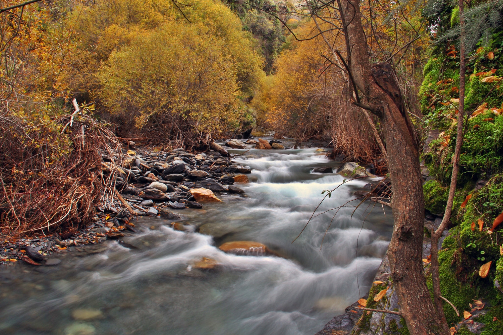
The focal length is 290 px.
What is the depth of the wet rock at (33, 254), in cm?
476.6
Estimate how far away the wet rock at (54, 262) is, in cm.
480.5
